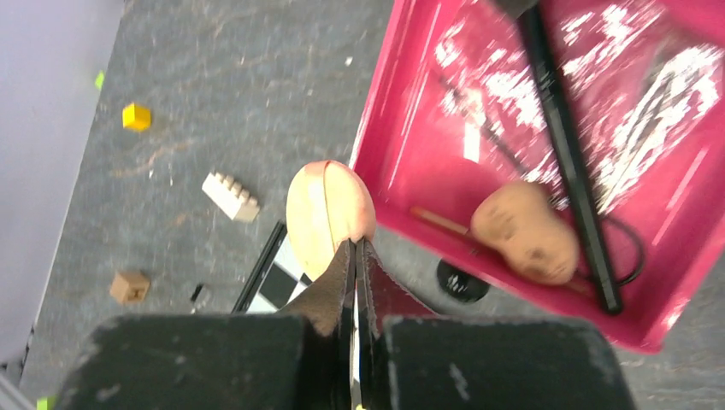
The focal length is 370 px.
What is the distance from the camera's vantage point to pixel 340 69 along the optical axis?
400 millimetres

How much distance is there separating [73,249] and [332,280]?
2.132 feet

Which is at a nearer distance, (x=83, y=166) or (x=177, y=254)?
(x=177, y=254)

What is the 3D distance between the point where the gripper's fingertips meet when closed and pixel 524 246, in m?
0.083

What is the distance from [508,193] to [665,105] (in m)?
0.075

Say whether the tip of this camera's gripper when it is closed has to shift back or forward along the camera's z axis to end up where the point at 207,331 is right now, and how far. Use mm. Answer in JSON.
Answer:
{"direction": "back", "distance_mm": 116}

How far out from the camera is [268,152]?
1.403 feet

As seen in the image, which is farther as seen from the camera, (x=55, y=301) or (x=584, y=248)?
(x=55, y=301)

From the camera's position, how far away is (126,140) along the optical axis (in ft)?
1.817

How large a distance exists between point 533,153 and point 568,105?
0.028 m

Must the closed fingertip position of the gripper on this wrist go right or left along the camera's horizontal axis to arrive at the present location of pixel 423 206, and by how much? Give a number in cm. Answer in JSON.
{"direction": "right", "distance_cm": 4.0}

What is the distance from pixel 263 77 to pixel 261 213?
0.553 ft

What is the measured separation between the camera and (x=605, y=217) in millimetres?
177

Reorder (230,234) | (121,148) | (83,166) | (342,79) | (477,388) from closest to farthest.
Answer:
1. (477,388)
2. (342,79)
3. (230,234)
4. (121,148)
5. (83,166)

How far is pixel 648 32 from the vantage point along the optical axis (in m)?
0.162

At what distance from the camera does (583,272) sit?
18.0 cm

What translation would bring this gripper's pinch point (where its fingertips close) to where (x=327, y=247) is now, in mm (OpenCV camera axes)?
(-13, 1, 6)

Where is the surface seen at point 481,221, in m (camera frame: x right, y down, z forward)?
(0.061, 0.008, 0.186)

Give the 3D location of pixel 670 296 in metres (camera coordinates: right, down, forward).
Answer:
(0.128, 0.037, 0.151)

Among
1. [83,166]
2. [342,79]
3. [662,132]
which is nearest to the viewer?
[662,132]

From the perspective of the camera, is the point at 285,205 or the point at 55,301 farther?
the point at 55,301

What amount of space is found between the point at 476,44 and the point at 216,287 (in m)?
0.375

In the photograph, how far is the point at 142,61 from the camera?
566mm

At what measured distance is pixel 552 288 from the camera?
7.06 inches

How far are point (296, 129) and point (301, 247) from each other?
0.895ft

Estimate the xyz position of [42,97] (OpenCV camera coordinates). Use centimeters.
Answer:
(-52.5, -17.9, 60.5)

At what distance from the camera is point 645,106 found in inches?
6.51
